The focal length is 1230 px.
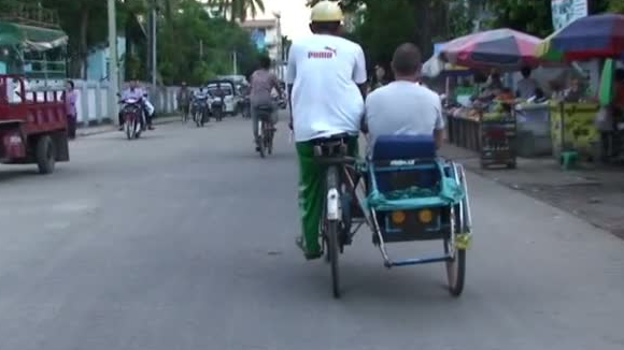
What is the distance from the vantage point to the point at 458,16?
5457 cm

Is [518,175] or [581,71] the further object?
[581,71]

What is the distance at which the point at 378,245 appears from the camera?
8.40 meters

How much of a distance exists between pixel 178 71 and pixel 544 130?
176 ft

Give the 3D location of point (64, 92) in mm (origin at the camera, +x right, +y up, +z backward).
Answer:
(-4945, 1641, -24482)

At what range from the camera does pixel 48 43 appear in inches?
866

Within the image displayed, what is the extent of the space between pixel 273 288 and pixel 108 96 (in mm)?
41160

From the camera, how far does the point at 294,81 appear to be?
8938 millimetres

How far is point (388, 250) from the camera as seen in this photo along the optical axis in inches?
426

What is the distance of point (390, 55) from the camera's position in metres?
55.2

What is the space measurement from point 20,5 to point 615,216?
28357 mm

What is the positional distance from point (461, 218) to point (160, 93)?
2222 inches

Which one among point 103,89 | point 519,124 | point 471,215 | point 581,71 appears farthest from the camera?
point 103,89

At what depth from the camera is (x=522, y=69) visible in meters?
25.8

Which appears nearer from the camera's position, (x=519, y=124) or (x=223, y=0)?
(x=519, y=124)

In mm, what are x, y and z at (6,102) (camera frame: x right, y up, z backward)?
(-4727, 1125, -19028)

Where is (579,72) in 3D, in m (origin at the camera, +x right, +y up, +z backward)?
(5.76, 2.21, -26.46)

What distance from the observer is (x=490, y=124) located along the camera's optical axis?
2010 centimetres

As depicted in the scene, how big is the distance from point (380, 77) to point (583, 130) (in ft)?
14.7

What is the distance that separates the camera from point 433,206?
8274 millimetres

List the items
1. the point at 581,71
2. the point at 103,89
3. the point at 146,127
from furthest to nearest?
the point at 103,89
the point at 146,127
the point at 581,71

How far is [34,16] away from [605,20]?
20160 mm

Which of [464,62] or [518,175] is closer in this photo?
[518,175]
